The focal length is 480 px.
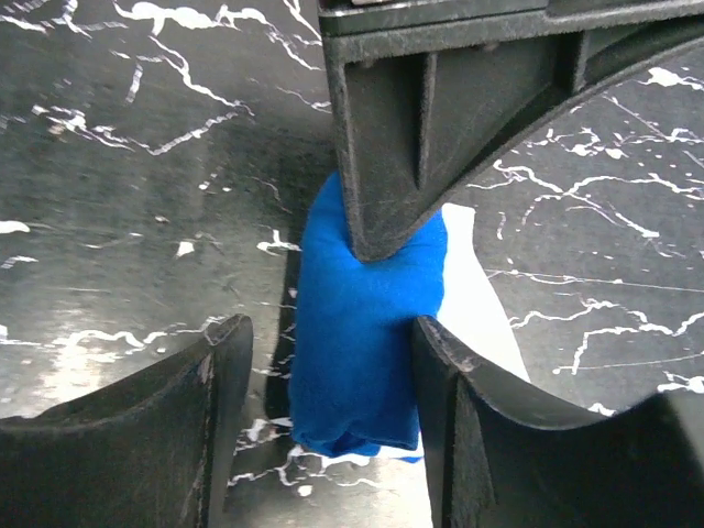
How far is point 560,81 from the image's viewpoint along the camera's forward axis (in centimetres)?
12.2

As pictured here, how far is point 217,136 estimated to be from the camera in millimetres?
189

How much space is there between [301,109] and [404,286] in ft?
0.316

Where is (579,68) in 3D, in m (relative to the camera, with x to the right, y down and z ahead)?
(0.056, -0.048, 0.116)

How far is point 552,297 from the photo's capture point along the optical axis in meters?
0.219

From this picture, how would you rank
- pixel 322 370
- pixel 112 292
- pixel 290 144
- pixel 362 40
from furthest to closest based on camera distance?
pixel 290 144 > pixel 112 292 > pixel 322 370 > pixel 362 40

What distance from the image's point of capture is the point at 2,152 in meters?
0.166

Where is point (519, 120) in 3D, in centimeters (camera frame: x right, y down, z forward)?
(4.5, -3.9, 12.9)

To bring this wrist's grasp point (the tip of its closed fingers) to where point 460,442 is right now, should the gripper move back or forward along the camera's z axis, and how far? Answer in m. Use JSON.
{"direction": "back", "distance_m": 0.063}

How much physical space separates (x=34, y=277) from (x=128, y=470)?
0.123 meters

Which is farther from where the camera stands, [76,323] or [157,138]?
[157,138]

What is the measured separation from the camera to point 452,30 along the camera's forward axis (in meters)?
0.101

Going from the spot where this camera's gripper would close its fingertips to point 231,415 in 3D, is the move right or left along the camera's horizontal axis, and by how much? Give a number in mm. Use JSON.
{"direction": "left", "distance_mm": 25}

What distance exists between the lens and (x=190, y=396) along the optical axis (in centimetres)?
9.3

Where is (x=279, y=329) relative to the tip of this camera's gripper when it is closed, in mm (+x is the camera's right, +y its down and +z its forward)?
(-20, 6, 31)

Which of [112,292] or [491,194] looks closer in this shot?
[112,292]

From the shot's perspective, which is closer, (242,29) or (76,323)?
(76,323)

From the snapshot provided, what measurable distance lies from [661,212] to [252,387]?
8.91 inches

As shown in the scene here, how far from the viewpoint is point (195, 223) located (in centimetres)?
18.0

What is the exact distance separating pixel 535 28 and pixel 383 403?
0.105 meters

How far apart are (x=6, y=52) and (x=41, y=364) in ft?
0.375

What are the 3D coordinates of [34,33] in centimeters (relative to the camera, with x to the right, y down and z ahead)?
(-11.9, -8.6, 17.8)

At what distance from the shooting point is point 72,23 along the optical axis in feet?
0.599

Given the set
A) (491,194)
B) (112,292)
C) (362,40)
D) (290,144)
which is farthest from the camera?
(491,194)

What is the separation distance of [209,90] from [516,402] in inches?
6.71

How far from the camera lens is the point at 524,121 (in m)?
0.128

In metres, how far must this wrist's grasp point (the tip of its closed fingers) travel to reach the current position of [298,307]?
0.017
